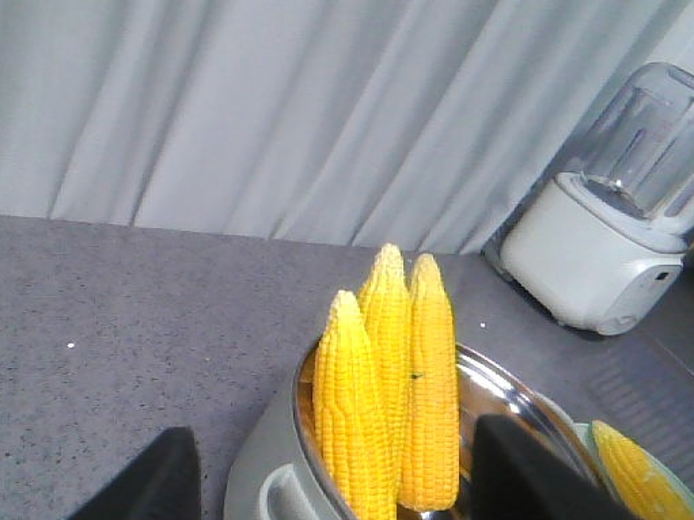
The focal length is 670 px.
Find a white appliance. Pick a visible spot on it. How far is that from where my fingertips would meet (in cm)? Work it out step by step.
Where the fingertips would meet: at (333, 466), depth: about 12.0 cm
White appliance: at (598, 245), depth: about 92.0 cm
Ahead = object depth - fingertip depth = 92.0 - 12.0 = 80.0 cm
Right of the fingertips: about 36.1 cm
Down from the fingertips: about -10.3 cm
Total distance = sqrt(ahead^2 + right^2 + down^2) = sqrt(80.0^2 + 36.1^2 + (-10.3)^2) = 88.4 cm
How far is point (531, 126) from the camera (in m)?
0.904
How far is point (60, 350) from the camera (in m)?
0.534
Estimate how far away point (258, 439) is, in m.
0.426
